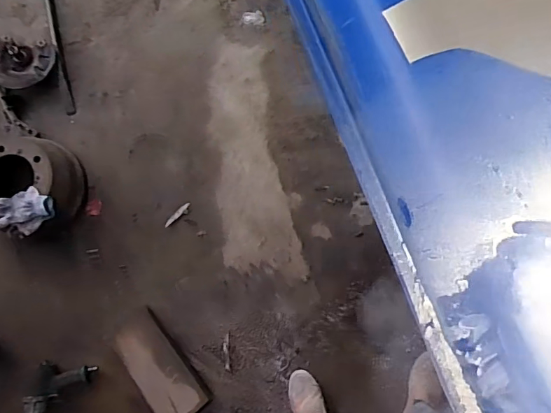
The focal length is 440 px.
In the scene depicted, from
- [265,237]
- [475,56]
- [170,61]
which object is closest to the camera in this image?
[475,56]

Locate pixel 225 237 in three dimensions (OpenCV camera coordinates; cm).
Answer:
(-16.5, 10.3, 145.6)

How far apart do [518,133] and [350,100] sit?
12.5 centimetres

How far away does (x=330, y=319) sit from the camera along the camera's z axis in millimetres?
1371

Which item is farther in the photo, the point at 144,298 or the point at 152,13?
the point at 152,13

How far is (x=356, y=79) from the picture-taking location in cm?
35.0

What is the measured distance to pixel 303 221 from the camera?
1.473 m

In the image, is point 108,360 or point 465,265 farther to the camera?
point 108,360

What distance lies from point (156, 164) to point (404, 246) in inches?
50.84

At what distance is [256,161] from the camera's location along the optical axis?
1515 mm

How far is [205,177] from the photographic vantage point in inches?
58.59

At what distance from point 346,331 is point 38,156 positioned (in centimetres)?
113.5

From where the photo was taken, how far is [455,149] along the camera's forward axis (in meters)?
0.321

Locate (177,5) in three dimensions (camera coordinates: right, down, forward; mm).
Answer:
(-353, -724, 1608)

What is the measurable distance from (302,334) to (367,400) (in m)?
0.295

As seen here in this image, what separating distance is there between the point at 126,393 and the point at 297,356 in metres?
0.540

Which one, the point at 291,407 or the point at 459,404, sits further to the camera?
the point at 291,407

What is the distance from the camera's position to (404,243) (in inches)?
13.35

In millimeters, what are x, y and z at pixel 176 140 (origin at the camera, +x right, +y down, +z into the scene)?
(-344, -231, 1539)

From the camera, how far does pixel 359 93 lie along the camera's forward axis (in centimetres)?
35.1

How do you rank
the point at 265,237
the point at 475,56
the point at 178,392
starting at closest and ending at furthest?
the point at 475,56 → the point at 178,392 → the point at 265,237

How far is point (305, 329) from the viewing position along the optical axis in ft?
4.447

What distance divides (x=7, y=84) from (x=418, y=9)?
1.559 metres
